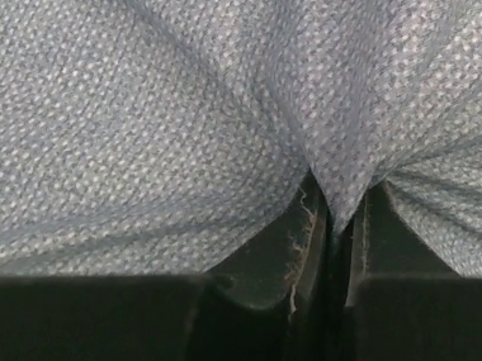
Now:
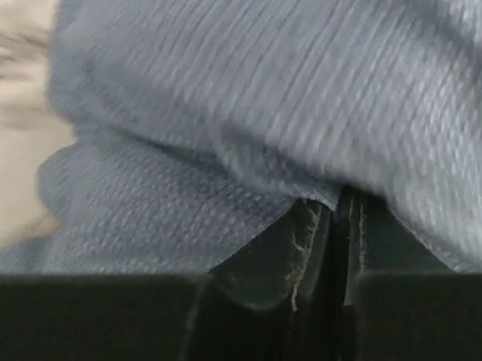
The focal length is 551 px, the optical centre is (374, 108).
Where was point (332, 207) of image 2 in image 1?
on the gripper
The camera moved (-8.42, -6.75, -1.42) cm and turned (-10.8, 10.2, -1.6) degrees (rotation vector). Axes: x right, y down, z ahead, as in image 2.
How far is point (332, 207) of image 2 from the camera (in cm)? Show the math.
In image 1: it moves with the camera, so can't triangulate
Estimated depth ≈ 11.2 cm
